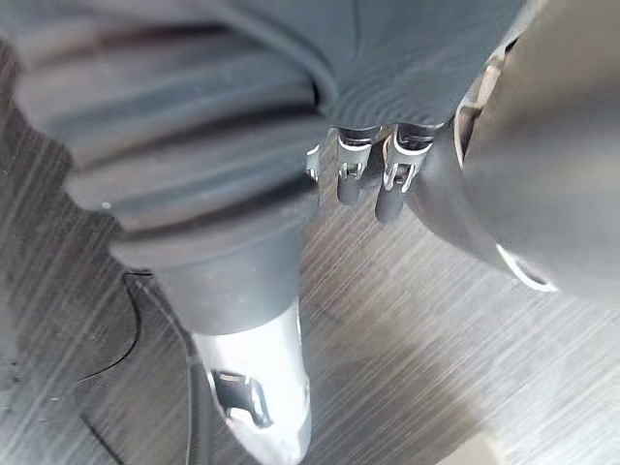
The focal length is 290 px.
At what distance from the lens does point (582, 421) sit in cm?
67.7

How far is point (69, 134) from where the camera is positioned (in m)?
0.042

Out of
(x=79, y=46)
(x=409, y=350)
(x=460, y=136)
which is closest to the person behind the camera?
(x=79, y=46)

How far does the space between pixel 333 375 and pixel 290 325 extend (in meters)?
0.698

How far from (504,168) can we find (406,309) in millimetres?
581

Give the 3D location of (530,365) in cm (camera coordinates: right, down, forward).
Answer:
(51.0, 27.5, 65.2)

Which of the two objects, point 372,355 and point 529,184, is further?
point 372,355

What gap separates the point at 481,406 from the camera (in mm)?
681

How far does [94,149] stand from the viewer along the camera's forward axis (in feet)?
0.144

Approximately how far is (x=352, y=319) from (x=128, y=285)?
0.537m

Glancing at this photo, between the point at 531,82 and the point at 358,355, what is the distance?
0.659m

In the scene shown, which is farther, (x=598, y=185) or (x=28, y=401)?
(x=28, y=401)

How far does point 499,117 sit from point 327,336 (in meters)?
0.620

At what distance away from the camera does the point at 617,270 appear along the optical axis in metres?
0.079

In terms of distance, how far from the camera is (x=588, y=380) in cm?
65.3

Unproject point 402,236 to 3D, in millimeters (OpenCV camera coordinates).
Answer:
(208, -14, 611)

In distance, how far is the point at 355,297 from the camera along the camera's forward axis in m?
0.649

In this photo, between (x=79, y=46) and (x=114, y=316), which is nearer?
(x=79, y=46)

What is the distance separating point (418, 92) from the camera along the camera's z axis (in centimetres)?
7.8

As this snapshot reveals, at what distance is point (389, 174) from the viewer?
0.172 metres

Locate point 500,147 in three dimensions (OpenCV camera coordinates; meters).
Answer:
(0.076, -0.037, 0.113)

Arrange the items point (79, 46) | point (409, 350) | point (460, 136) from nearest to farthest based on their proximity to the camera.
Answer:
point (79, 46)
point (460, 136)
point (409, 350)

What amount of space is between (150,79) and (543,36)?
0.415 ft
